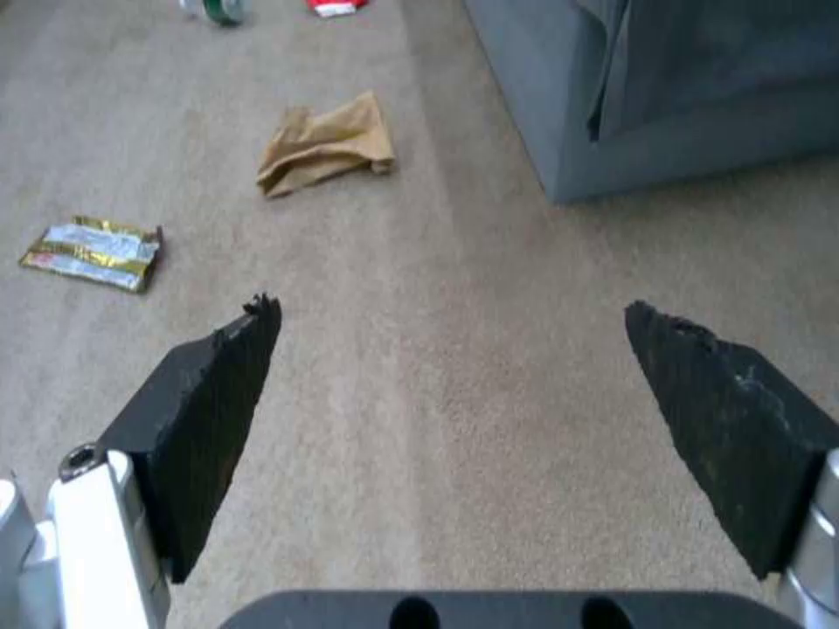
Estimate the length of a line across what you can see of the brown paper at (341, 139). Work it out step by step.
Physical size ≈ 16.2 cm
Edges: (264, 156), (387, 130)
Size in pixels = √((387 − 264)² + (156 − 130)²) = 126 px
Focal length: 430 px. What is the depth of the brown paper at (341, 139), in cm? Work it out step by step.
Distance = focal length × physical size ÷ size in pixels = 430 × 16.2 ÷ 126 = 55.3 cm
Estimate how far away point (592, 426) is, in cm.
37.4
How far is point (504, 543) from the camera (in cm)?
33.2
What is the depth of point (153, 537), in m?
0.064
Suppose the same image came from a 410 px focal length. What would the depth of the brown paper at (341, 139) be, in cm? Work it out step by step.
Distance = focal length × physical size ÷ size in pixels = 410 × 16.2 ÷ 126 = 52.7 cm
